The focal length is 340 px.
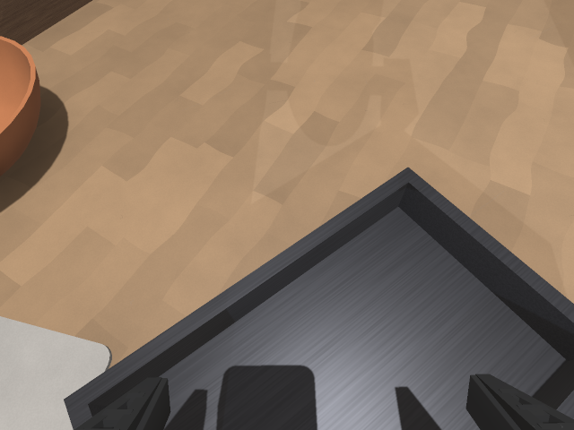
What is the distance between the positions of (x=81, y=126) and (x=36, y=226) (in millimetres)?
88

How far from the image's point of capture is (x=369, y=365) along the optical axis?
0.534ft

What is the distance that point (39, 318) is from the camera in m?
0.18

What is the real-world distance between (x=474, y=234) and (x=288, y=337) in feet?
0.35

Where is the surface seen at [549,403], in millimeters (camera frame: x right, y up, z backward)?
(106, -76, -137)

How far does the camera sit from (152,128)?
0.26m

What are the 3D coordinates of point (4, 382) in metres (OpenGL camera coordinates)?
(-0.138, -0.082, -0.167)

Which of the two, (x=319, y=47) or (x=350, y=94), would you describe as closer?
(x=350, y=94)

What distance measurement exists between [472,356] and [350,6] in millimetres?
320

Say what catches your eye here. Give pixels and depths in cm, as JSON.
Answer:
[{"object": "tray", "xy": [360, 329], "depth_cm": 17.2}]

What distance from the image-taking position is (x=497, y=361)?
0.16 metres

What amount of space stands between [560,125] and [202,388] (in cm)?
28.5

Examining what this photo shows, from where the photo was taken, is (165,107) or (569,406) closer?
(569,406)

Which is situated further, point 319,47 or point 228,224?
point 319,47

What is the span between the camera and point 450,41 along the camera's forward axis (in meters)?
0.30

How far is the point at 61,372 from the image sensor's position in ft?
0.55

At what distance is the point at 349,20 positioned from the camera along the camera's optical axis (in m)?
0.32

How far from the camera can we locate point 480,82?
267mm
